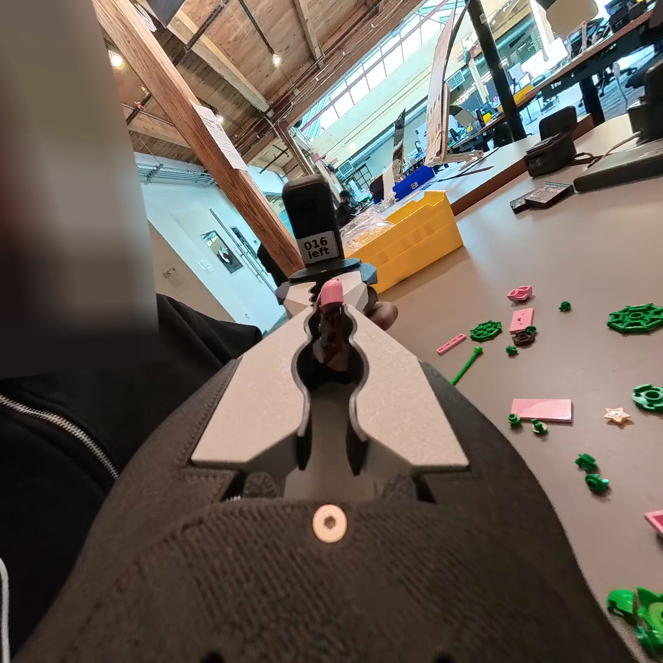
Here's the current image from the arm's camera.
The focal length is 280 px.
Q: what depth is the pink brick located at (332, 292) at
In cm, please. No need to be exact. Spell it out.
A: Fourteen centimetres.
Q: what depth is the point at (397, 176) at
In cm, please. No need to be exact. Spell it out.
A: Two hundred twenty-seven centimetres.
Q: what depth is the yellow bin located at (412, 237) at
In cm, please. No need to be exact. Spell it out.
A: Fifty-one centimetres.
